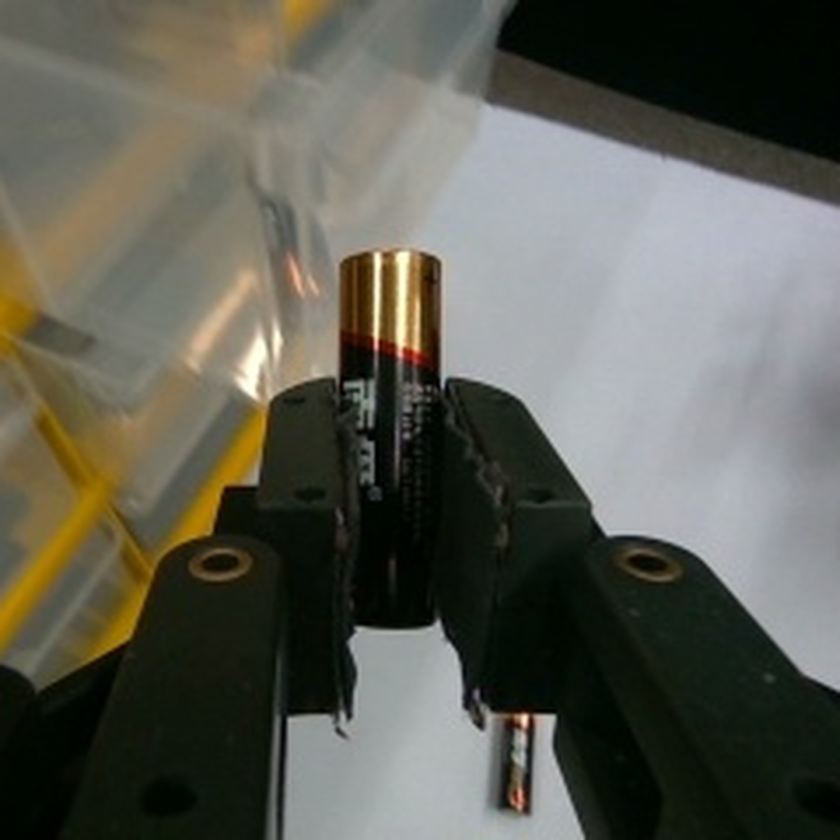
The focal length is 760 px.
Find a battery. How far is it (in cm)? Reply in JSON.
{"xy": [390, 404], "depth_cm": 9.1}
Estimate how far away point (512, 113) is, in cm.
55.2
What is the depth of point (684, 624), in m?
0.062
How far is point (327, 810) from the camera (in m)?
0.322
